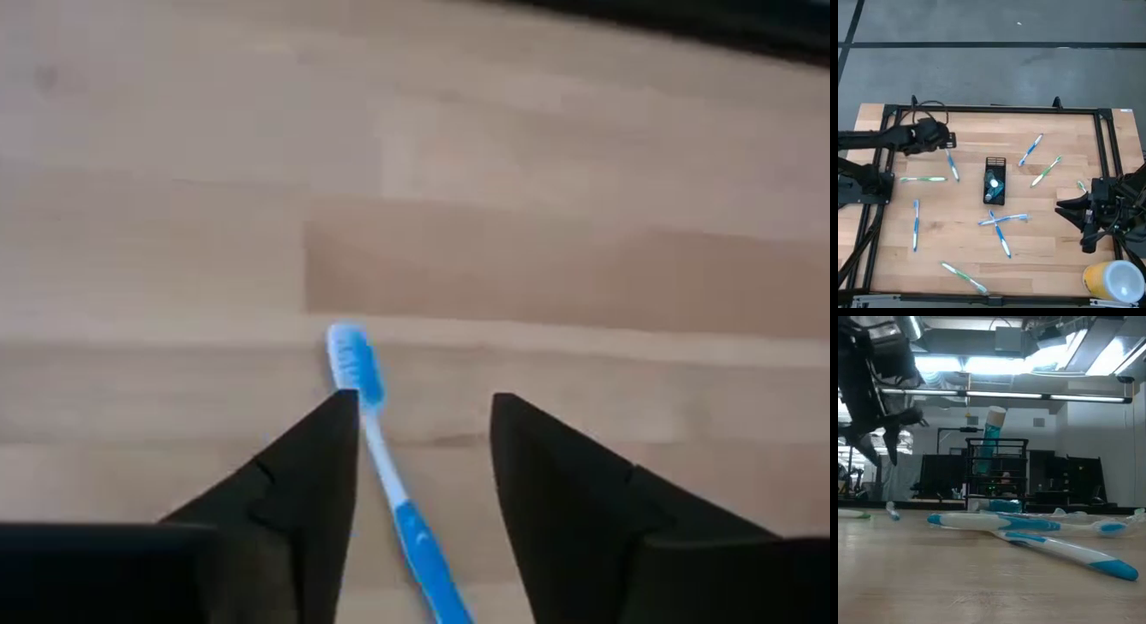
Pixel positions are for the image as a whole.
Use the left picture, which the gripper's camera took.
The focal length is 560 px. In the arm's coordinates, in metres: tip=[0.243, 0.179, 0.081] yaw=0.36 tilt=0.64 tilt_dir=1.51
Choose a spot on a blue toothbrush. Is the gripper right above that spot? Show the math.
Blue toothbrush: pixel (384, 458)
Where the gripper would land: (326, 429)
Error right in the picture ~ 0.020 m
Error up in the picture ~ -0.011 m
Picture right, in the arm's axes = (cos(yaw), sin(yaw)) = (cos(0.36), sin(0.36)) = (0.936, 0.352)
Picture up, in the arm's axes = (-sin(yaw), cos(yaw)) = (-0.352, 0.936)
Move = error right * picture right + error up * picture up = 0.020 * (0.936, 0.352) + (-0.011) * (-0.352, 0.936) = (0.023, -0.003) m
Target = tip + move = (0.243, 0.179) + (0.023, -0.003) = (0.266, 0.176) m
Length of the move = sqrt(0.023**2 + (-0.003)**2) = 0.023 m
Lined up (within 0.02 m)? 0.023 >= 0.02, so no
